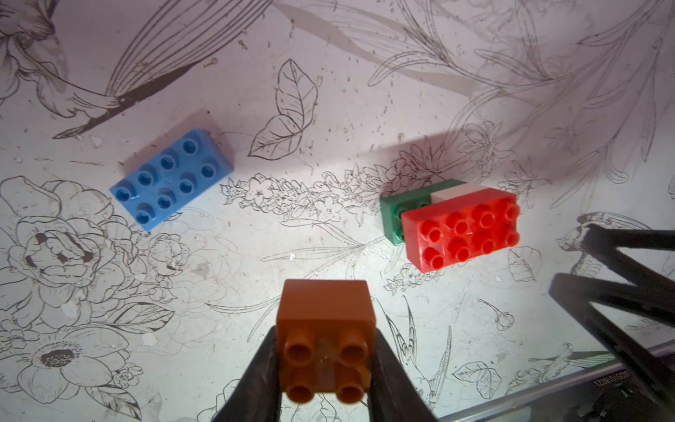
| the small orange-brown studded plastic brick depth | 7.6 centimetres. |
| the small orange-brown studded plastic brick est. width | 3.1 centimetres. |
